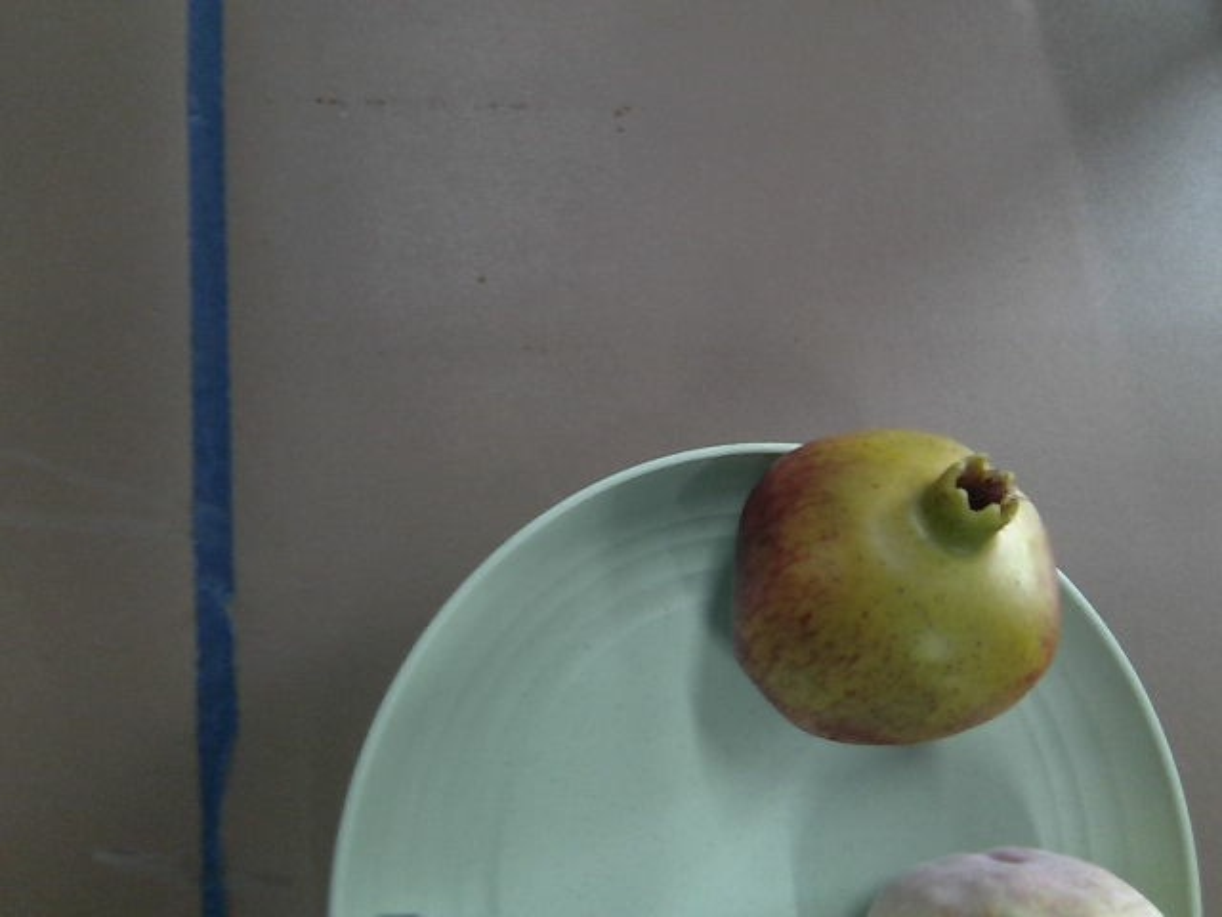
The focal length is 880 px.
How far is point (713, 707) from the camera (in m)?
0.245
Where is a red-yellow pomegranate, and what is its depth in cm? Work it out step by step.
Position in the image: (892, 583)
Opposite edges: (736, 587), (1056, 587)
Span in pixels = 1056 - 736 = 320 px
Actual span ≈ 7.5 cm
Depth = focal length · actual span / span in pixels = 880 · 7.5 / 320 = 20.6 cm
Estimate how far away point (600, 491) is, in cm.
22.7
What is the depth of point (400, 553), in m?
0.249
